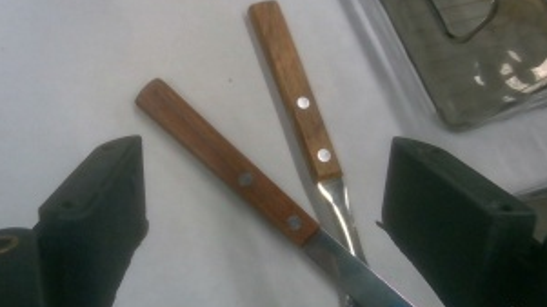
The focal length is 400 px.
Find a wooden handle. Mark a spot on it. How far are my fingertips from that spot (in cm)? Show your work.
Where the fingertips would meet: at (259, 157), depth: about 11.2 cm
Wooden handle: at (162, 104), depth: about 17.7 cm
Forward = object depth - fingertip depth = 17.7 - 11.2 = 6.5 cm
Right of the fingertips: about -3.8 cm
Down from the fingertips: about -2.0 cm
Straight-line distance = sqrt(forward^2 + right^2 + down^2) = sqrt(6.5^2 + (-3.8)^2 + (-2.0)^2) = 7.8 cm
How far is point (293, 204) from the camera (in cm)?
16.7
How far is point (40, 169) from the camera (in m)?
0.172
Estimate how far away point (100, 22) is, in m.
0.201
